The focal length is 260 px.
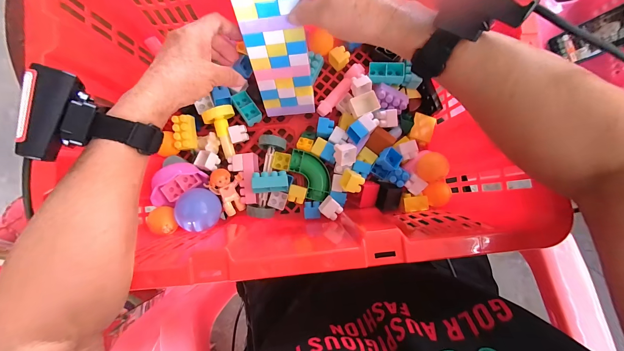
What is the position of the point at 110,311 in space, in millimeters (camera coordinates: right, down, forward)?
(-159, 108, 209)

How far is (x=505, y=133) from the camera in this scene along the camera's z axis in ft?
0.704

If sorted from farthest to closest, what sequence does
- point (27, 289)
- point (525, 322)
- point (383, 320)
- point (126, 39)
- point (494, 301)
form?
point (126, 39) > point (383, 320) > point (494, 301) > point (525, 322) > point (27, 289)

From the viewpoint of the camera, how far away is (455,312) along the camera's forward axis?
238mm

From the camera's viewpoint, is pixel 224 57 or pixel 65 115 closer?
pixel 65 115

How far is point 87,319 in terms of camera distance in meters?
0.193

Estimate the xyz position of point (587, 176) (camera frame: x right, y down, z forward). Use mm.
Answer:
(198, 1, 189)

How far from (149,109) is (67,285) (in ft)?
0.483

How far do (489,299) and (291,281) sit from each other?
248 mm

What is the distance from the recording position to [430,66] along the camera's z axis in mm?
227

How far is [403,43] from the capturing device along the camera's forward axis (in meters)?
0.229

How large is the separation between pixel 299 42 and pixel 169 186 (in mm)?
259

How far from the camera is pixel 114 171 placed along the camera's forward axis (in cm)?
21.6

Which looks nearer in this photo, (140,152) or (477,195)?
(140,152)

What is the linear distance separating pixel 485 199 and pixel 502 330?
148 mm

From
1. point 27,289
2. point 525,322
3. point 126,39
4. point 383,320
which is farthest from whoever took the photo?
point 126,39

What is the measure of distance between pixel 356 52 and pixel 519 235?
1.039 feet

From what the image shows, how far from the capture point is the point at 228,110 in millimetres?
382

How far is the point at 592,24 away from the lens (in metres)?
0.533

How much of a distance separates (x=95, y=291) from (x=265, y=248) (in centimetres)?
17.7

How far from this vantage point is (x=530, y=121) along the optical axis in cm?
19.5

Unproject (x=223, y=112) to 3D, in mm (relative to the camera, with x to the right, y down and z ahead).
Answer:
(-126, -90, 378)

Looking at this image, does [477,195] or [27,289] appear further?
[477,195]
